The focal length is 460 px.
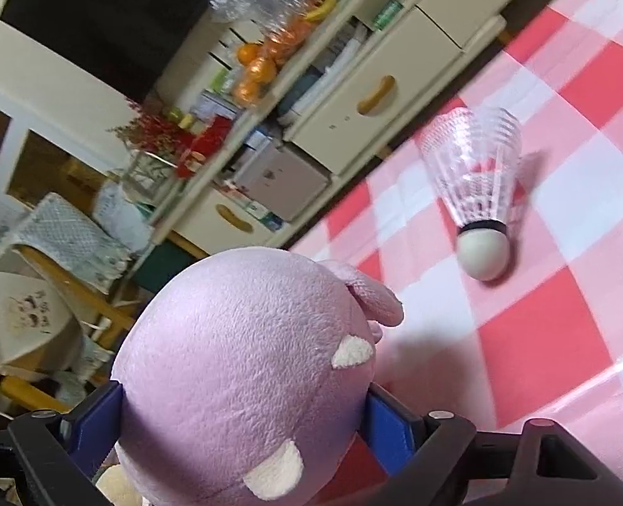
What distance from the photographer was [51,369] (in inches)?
62.01

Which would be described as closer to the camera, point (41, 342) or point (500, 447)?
point (500, 447)

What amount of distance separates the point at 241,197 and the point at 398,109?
0.56 metres

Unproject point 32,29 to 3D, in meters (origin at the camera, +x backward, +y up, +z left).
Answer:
(-1.334, 0.828, 0.953)

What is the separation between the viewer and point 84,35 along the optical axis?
136.8cm

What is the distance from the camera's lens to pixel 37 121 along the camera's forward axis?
1602 mm

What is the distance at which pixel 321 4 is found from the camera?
47.58 inches

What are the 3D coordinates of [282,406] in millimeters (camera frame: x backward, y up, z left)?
(-110, -37, 6)

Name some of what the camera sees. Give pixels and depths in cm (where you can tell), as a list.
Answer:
- shuttlecock (479, 196)
- tablecloth (609, 196): 19.8 cm

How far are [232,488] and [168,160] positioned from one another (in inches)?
61.65

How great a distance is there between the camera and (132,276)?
1.74 meters

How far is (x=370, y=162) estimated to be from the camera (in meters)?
1.39

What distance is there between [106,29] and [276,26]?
2.031 feet

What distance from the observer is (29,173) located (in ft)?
5.77

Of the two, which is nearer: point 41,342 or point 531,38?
point 531,38

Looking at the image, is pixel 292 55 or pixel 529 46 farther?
pixel 292 55

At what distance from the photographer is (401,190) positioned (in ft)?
1.22

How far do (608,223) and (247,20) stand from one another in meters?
1.26
